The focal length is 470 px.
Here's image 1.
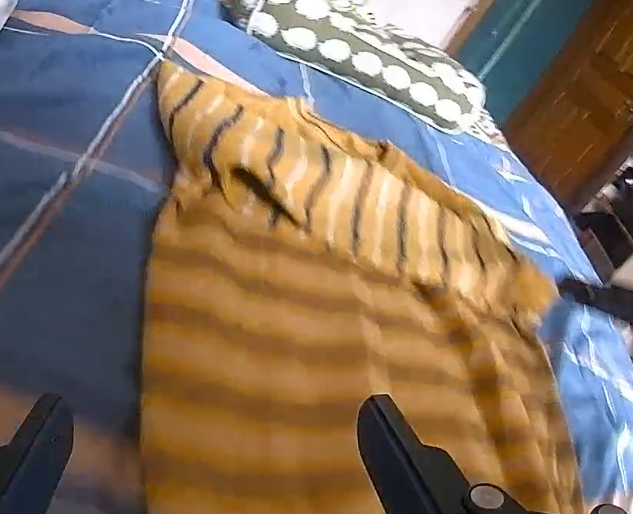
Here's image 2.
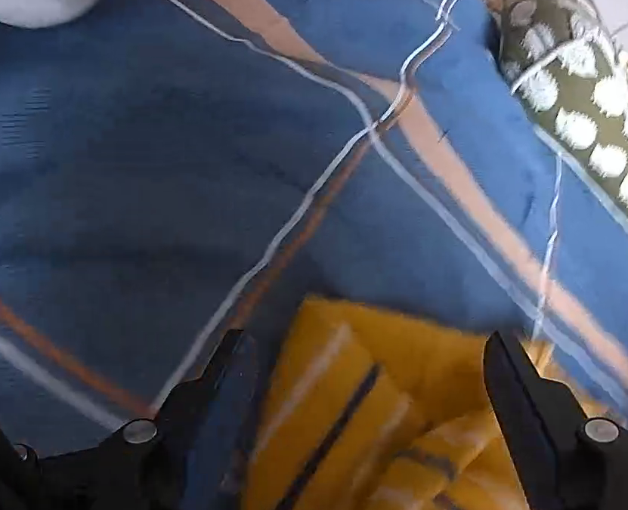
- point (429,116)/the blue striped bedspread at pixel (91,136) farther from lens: Point (429,116)
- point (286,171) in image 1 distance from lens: 34.1 cm
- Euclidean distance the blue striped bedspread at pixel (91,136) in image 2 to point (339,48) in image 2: 16.0 cm
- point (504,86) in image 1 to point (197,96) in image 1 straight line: 340.3 cm
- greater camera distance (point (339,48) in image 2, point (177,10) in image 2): Point (339,48) in image 2
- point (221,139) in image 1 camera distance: 33.1 cm
